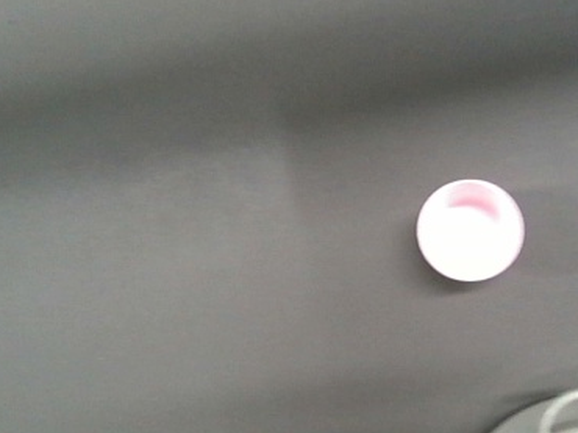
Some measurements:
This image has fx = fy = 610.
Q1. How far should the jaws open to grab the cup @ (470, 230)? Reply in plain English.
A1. Side to side, the width of the cup @ (470, 230) is about 9.0 cm.

